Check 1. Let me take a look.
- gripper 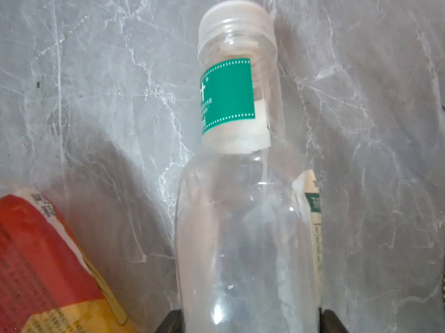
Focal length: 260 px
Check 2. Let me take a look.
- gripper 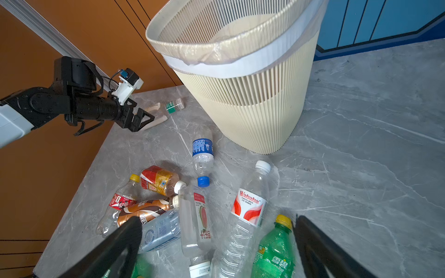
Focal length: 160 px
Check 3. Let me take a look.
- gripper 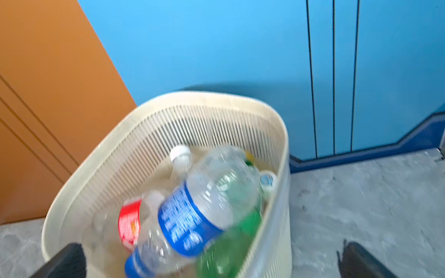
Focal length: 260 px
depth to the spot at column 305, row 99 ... 48.7 cm
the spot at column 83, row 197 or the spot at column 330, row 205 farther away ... the spot at column 330, row 205
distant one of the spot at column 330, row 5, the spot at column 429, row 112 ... the spot at column 429, row 112
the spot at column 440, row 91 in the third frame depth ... 48.2 cm
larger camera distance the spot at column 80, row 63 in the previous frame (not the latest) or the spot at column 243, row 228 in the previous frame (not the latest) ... the spot at column 80, row 63 in the previous frame (not the latest)
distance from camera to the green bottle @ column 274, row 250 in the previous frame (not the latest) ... 26.1 cm
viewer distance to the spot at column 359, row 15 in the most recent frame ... 38.1 cm
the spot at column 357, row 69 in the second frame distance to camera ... 41.0 cm
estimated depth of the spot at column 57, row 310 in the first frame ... 9.9 cm
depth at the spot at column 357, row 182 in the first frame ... 15.5 cm
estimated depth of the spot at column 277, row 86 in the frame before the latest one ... 21.2 cm
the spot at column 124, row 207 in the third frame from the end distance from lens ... 15.2 cm
